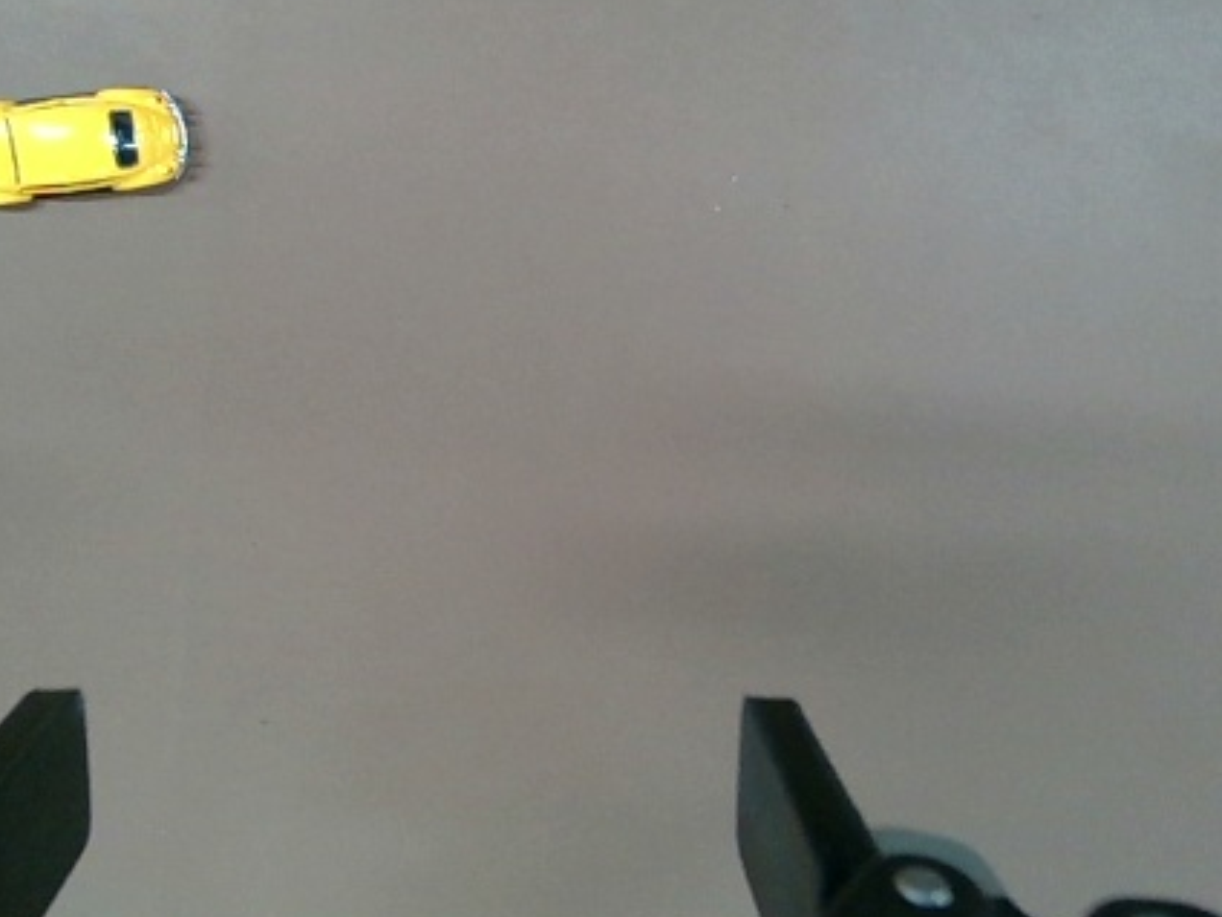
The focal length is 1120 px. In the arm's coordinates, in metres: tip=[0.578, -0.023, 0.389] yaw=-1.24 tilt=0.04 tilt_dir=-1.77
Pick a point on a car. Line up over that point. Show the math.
Car: pixel (108, 139)
Spot straight below the gripper: (441, 333)
Error right in the image ≈ -0.144 m
Error up in the image ≈ 0.095 m
Image right, in the arm's axes = (cos(yaw), sin(yaw)) = (cos(-1.24), sin(-1.24)) = (0.325, -0.946)
Image up, in the arm's axes = (-sin(yaw), cos(yaw)) = (0.946, 0.325)
Move = error right × image right + error up × image up = -0.144 × (0.325, -0.946) + 0.095 × (0.946, 0.325) = (0.043, 0.167) m
Goal = tip + move = (0.578, -0.023) + (0.043, 0.167) = (0.621, 0.144) m
Length of the move = √(0.043² + 0.167²) = 0.172 m
Lined up already (within 0.02 m)? 0.172 ≥ 0.02, so no
